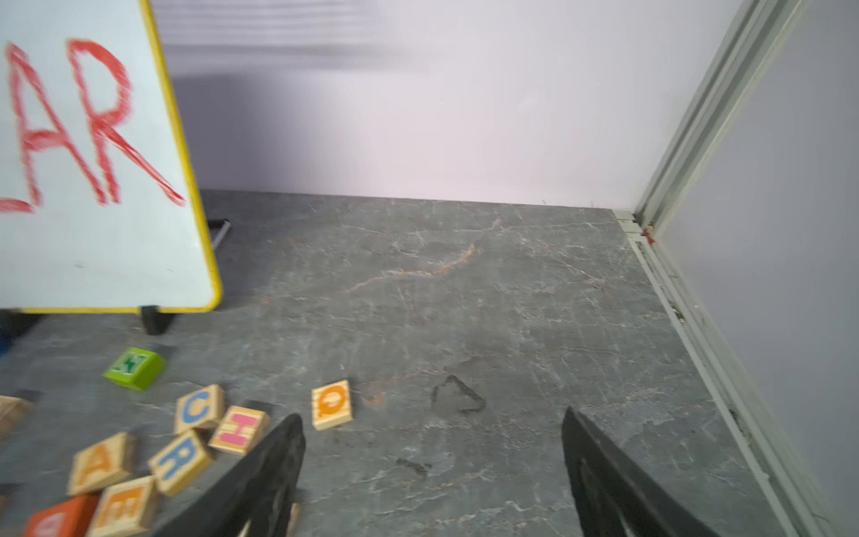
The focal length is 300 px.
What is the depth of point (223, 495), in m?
0.065
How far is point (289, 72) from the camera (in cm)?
40.7
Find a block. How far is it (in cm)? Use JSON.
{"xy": [100, 462], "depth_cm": 23.3}
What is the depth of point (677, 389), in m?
0.278
